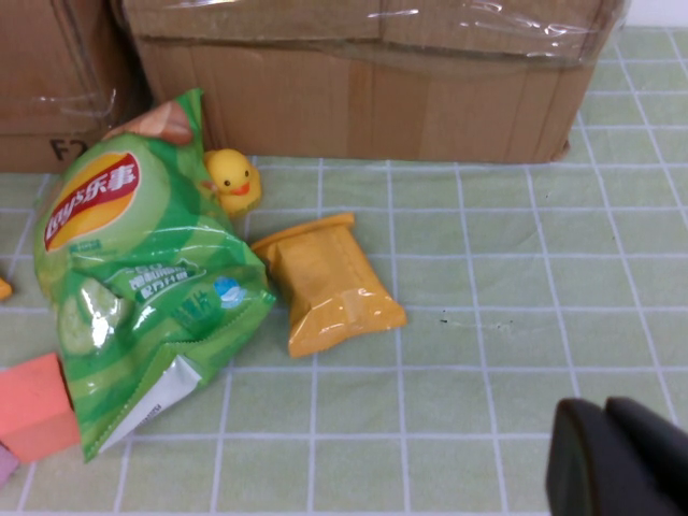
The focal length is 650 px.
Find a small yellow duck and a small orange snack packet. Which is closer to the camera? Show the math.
Small yellow duck: at (238, 187), depth ≈ 41.4 cm
Small orange snack packet: at (335, 295), depth ≈ 36.8 cm
Depths: 36.8 < 41.4
Answer: small orange snack packet
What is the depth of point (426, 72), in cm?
39.7
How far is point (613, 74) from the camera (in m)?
0.524
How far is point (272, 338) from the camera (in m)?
0.381
